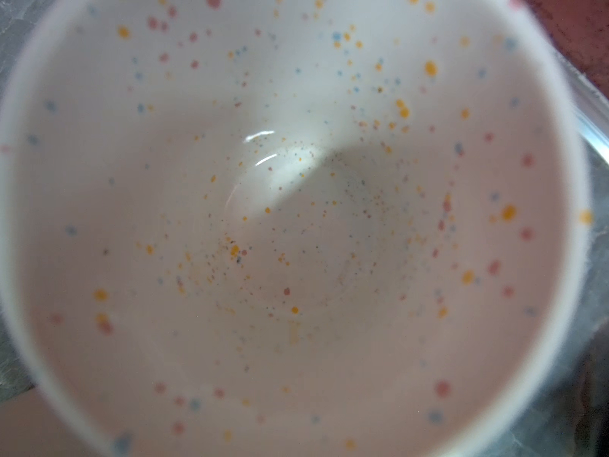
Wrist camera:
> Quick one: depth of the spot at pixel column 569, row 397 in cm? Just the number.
13
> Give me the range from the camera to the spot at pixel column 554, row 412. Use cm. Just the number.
13
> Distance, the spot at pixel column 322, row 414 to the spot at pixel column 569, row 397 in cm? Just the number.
15
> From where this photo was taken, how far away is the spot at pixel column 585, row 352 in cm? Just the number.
13
